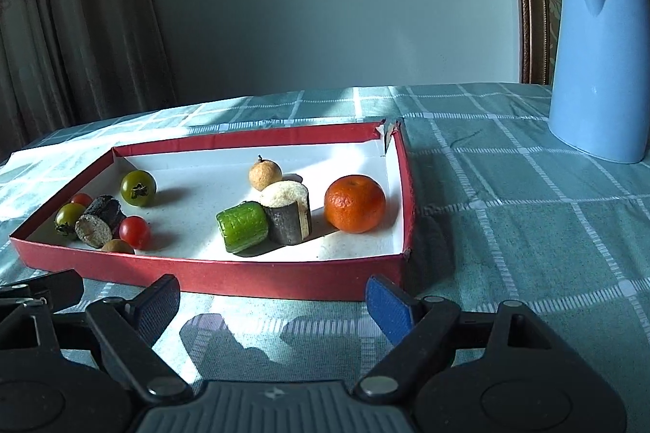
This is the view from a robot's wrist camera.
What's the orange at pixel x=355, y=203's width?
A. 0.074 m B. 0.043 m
B
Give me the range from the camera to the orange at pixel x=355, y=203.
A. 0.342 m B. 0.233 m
B
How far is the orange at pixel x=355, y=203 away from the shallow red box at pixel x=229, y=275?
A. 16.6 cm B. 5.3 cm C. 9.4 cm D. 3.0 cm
C
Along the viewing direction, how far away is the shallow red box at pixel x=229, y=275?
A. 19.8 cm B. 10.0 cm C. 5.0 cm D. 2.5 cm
A
